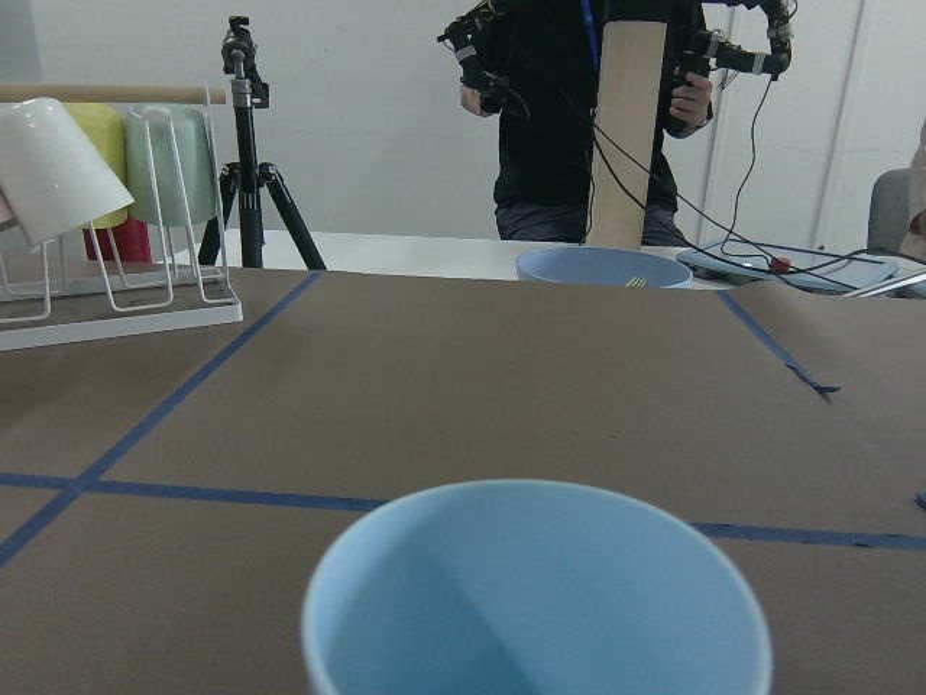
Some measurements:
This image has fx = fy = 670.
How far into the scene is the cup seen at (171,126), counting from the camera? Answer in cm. 50.3
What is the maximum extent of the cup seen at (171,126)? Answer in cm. 8.9
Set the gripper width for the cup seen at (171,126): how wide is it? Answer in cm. 6.3
